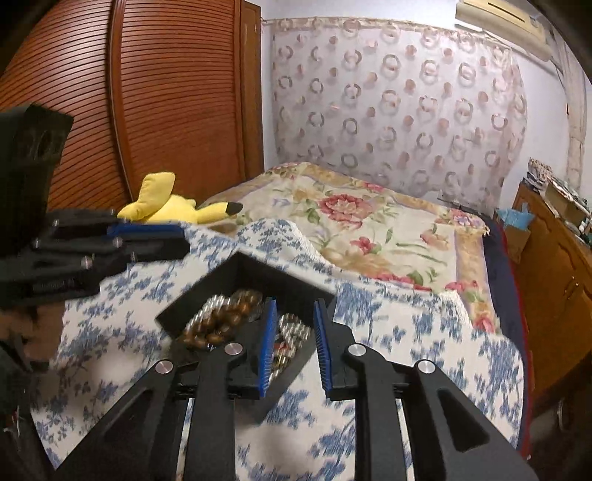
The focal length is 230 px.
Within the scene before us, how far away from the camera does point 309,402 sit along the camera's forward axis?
17.5 centimetres

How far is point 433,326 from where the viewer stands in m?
0.228

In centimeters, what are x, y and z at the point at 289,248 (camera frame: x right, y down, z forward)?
(-1.7, -0.2, 69.7)

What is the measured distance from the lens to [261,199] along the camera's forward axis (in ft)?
3.411

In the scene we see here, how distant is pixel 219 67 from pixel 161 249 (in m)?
1.213

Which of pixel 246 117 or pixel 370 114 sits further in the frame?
pixel 370 114

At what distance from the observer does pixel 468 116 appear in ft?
3.781

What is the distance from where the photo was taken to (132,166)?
0.686 metres

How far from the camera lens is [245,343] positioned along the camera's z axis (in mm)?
86

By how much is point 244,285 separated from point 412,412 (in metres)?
0.244

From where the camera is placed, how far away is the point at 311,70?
155.2 cm

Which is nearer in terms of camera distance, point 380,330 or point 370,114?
point 380,330

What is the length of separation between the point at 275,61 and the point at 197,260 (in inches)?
87.03

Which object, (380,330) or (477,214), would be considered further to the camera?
(477,214)

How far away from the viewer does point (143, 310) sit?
9.94 inches

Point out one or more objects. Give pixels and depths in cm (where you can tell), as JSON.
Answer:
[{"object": "yellow plush toy", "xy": [163, 204], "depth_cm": 62.4}, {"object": "brown wooden bead bracelet", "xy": [229, 318]}, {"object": "slatted wooden wardrobe", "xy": [167, 111], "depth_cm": 72.4}, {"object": "blue-flowered cloth", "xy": [426, 333], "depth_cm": 22.3}, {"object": "rose-patterned cover", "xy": [370, 222], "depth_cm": 95.3}, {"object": "black tray", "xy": [266, 272], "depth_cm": 24.4}]

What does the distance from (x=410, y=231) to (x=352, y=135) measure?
124.5 centimetres

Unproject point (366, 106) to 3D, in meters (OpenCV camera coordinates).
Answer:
(0.597, -1.186, 1.553)
